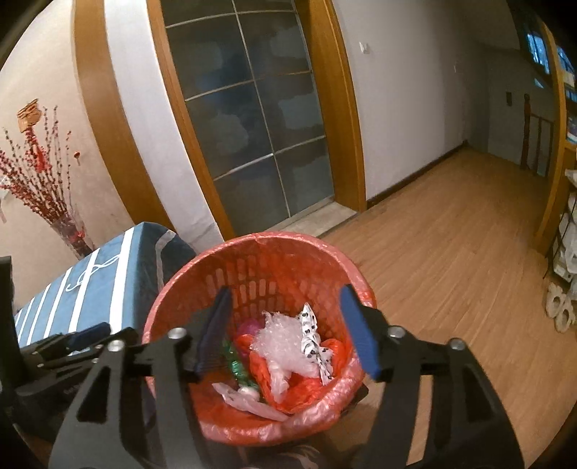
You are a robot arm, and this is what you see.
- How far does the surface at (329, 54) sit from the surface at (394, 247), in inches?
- 51.0 inches
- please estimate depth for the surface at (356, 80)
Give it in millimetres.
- 1132 millimetres
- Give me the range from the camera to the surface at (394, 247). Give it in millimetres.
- 1269 millimetres
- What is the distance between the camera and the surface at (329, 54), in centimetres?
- 102.8 centimetres
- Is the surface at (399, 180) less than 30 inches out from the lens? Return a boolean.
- False
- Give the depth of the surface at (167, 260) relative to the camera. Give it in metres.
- 0.579 metres
